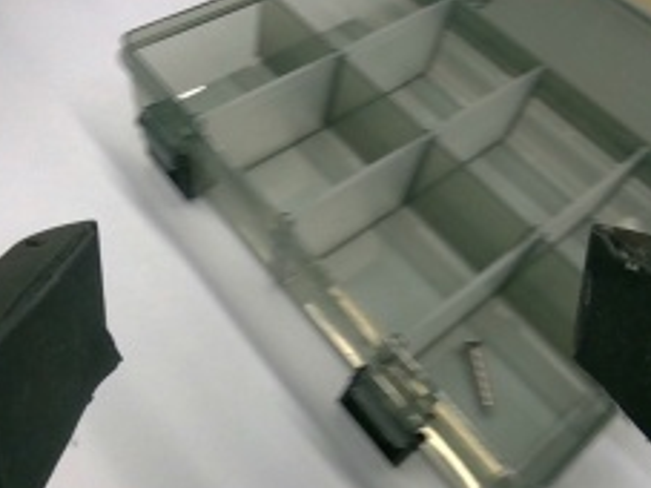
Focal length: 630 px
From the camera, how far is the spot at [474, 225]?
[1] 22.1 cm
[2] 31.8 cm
[1]
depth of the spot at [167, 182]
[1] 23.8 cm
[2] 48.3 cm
[1]
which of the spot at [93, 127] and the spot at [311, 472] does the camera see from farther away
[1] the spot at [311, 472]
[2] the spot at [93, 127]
[2]
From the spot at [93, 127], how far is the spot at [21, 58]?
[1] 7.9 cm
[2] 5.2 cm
[2]
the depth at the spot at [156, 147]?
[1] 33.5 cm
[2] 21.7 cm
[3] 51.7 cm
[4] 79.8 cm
[2]
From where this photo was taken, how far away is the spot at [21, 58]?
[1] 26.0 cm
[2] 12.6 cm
[1]
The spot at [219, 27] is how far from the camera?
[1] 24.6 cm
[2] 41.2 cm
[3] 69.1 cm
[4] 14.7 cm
[1]
